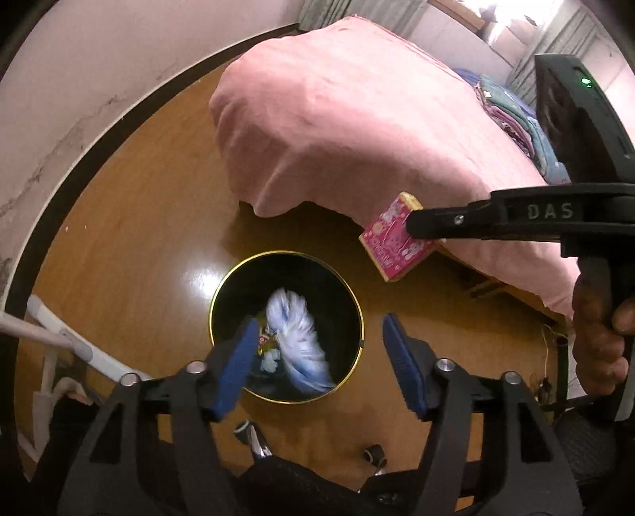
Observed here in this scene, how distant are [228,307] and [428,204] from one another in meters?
0.418

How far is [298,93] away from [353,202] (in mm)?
222

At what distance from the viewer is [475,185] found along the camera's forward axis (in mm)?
379

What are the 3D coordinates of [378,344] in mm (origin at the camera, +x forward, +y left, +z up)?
(643, -165, -241)

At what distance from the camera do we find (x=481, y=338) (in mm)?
762

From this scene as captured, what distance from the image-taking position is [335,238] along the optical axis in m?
0.729

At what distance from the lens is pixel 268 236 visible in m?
0.657

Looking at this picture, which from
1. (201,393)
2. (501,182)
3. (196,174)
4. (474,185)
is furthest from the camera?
(196,174)

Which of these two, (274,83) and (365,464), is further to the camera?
(365,464)

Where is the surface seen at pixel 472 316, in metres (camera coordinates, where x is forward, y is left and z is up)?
(0.791, -0.595, -0.223)

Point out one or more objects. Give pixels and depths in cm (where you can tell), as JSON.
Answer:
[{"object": "small pink box", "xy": [394, 237]}, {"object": "bin", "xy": [359, 317], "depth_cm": 40.2}]

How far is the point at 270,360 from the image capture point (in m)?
0.454

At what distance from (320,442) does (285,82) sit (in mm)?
783

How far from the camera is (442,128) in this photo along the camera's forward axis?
0.460 metres

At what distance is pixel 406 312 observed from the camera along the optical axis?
0.709 m

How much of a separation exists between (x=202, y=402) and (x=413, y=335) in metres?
0.723

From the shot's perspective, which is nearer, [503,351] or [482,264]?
[482,264]

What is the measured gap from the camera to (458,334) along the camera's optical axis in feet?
2.407
